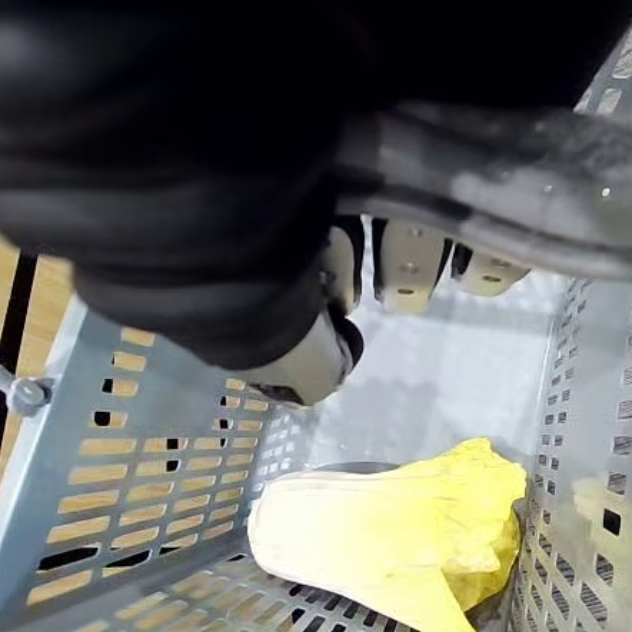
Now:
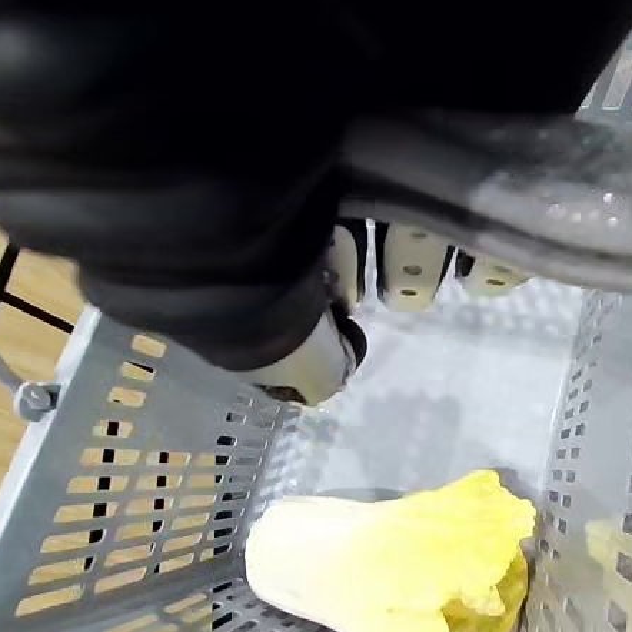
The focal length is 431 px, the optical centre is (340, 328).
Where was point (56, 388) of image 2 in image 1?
moved
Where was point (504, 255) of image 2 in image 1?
on the gripper
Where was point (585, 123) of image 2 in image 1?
on the gripper
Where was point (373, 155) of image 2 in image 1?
on the gripper
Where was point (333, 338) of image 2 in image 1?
on the gripper
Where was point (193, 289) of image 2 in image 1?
on the gripper
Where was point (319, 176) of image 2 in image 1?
on the gripper
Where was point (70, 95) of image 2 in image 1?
on the gripper
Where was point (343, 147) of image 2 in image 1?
on the gripper
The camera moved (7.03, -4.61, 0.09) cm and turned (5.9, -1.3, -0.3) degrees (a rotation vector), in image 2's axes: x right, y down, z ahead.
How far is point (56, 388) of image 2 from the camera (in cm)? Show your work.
In image 1: it moved, so can't triangulate
Depth by eye ≈ 20.8 cm
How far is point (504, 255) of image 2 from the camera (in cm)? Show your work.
In image 1: it moves with the camera, so can't triangulate
Depth by eye ≈ 6.7 cm
